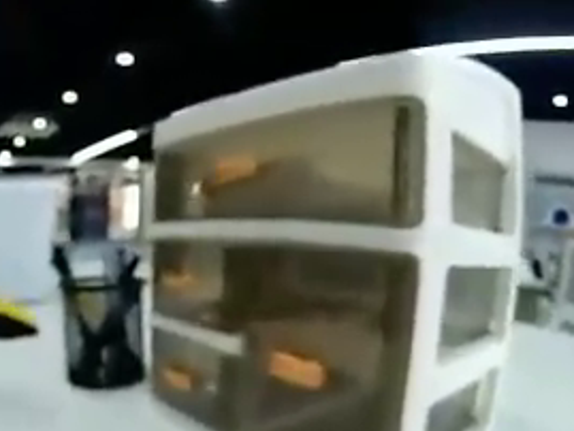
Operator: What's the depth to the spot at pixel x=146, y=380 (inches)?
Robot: 15.5 inches
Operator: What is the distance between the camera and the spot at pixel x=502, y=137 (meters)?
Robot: 0.270 meters
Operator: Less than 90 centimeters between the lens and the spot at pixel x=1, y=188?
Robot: yes
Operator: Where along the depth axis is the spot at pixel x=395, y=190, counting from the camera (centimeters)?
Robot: 19.6 centimeters
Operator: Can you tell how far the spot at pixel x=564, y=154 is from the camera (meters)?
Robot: 4.511 meters
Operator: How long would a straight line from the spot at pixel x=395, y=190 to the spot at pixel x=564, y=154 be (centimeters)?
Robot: 538.8 centimeters
